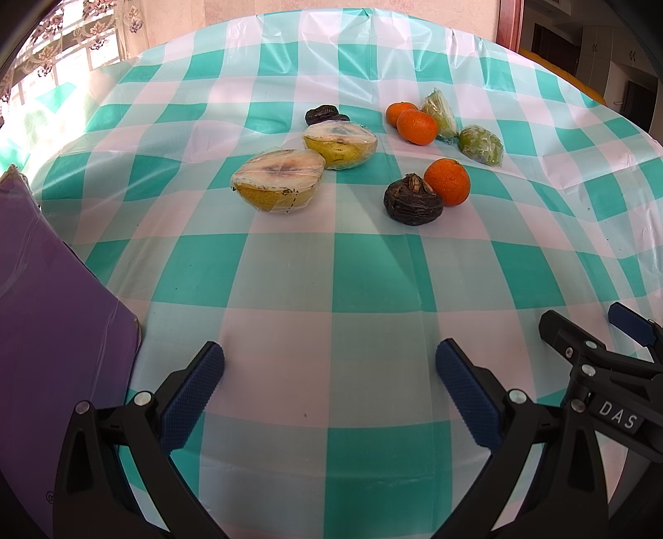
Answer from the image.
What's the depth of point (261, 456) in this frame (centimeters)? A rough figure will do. It's 9 cm away.
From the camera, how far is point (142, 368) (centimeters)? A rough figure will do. It's about 11 cm away.
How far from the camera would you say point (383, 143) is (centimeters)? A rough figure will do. Depth: 25 cm.
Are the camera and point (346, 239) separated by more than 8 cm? Yes
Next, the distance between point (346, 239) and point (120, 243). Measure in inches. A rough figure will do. Roughly 8 in in a straight line.
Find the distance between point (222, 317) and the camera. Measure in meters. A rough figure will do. Point (222, 317) sits about 0.13 m away.
